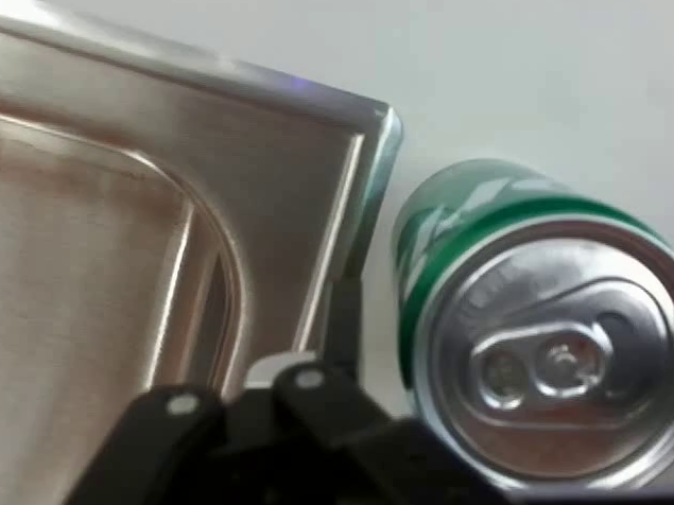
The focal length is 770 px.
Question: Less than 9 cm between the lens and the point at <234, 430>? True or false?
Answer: False

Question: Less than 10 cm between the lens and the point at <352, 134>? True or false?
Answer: False

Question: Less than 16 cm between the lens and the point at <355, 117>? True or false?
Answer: False

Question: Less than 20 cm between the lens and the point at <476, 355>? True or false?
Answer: True

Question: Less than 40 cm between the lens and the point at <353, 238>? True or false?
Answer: True

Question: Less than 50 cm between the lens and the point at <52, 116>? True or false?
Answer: True

